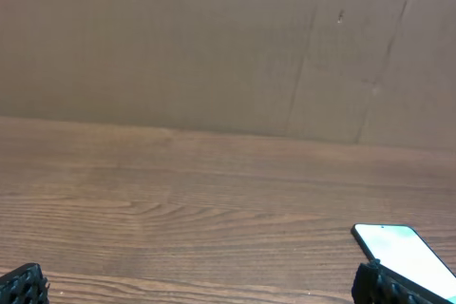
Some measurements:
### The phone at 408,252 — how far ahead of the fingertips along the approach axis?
7.8 inches

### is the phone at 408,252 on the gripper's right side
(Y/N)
Y

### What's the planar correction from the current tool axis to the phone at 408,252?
9.4 inches to the right and 6.3 inches down

